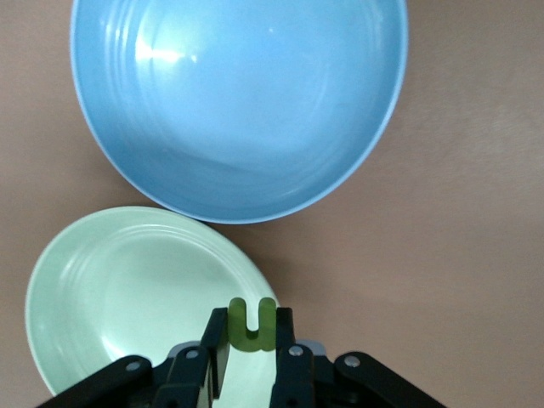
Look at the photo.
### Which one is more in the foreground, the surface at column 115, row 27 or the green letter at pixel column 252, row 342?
I'd say the green letter at pixel column 252, row 342.

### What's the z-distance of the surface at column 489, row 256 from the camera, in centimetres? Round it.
It's about 21 cm away.

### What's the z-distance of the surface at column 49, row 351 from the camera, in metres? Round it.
Close to 0.25 m.

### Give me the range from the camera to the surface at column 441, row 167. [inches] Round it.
Its depth is about 8 in.

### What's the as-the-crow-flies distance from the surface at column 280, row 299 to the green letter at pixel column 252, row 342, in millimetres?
Straight line: 97 mm.

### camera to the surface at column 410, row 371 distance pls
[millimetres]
The depth is 236 mm.

